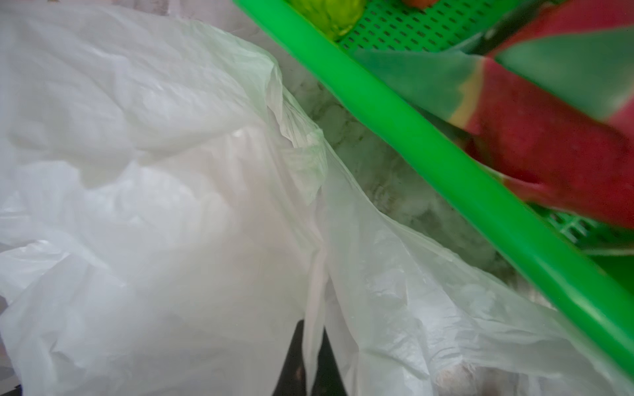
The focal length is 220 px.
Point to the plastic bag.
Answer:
[154,206]

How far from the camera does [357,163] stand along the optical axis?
0.188m

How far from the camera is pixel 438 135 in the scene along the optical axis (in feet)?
0.278

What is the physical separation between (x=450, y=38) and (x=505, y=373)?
8.99 inches

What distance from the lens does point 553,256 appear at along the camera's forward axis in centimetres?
6.8

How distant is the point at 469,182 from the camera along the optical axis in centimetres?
7.8

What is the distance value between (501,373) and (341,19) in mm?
266

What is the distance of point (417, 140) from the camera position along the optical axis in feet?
0.277

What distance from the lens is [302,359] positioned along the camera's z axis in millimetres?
72

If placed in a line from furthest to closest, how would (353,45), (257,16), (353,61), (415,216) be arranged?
(353,45) > (415,216) > (257,16) > (353,61)

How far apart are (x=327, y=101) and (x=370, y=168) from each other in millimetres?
71

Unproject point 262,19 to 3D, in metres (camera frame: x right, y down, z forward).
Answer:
(-0.027, -0.096, 0.120)

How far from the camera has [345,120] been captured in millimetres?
195

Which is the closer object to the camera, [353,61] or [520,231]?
[520,231]

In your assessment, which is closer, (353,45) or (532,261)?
(532,261)

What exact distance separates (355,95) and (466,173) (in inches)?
2.06

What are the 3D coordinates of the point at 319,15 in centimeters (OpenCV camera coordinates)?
(0.5, -13.9, 17.0)

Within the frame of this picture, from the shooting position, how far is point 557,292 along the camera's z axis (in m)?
0.068
